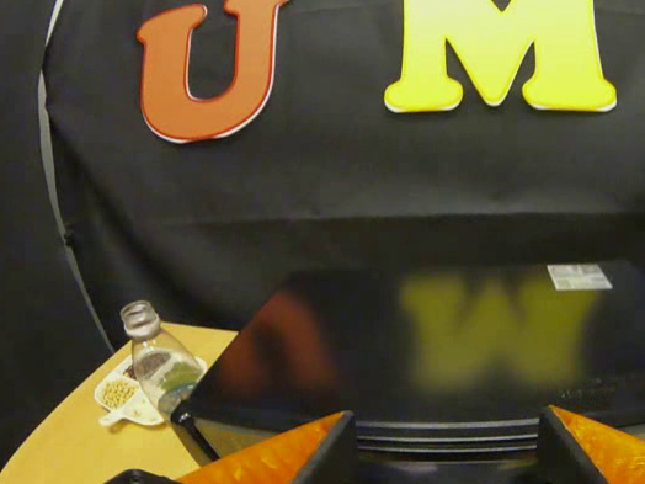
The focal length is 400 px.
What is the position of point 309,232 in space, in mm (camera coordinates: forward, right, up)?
(595, -20, 17)

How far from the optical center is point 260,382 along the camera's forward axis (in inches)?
8.14

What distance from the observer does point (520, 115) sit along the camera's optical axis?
46.7 cm

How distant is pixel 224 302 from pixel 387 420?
57.1 cm

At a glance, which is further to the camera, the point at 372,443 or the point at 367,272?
the point at 367,272

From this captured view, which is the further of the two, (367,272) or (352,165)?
(352,165)

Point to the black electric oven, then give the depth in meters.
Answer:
(458, 340), 0.209 meters

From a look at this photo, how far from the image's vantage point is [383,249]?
1.849ft

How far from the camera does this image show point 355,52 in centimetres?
52.4

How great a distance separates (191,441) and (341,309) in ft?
0.48

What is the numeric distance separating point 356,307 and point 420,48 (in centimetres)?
44.6

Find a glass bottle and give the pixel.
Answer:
[156,363]

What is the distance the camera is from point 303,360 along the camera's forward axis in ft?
0.73

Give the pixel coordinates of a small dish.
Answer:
(116,394)

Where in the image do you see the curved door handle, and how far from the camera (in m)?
[446, 473], 0.135 m

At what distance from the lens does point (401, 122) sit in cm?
52.3

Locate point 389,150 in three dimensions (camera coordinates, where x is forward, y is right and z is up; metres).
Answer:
(0.535, 0.090, 0.146)

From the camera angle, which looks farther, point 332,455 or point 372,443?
point 372,443

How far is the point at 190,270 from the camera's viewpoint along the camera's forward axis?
0.70m

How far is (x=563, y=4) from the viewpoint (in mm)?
404

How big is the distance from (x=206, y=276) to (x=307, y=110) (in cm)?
36.1
